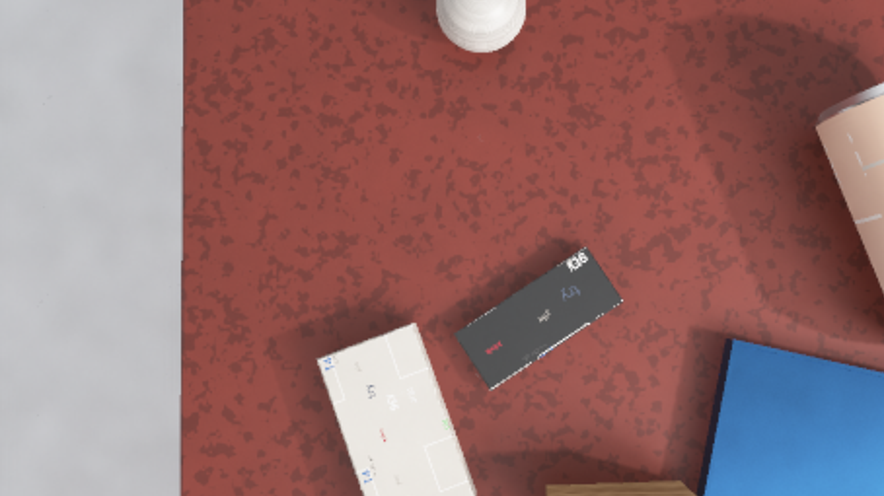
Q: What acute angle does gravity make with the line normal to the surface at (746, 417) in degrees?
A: 0
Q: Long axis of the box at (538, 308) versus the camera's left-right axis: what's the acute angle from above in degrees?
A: 33
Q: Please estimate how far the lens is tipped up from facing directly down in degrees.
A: 6
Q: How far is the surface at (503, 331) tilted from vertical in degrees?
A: 90
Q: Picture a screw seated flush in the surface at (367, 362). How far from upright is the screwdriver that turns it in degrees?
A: 0
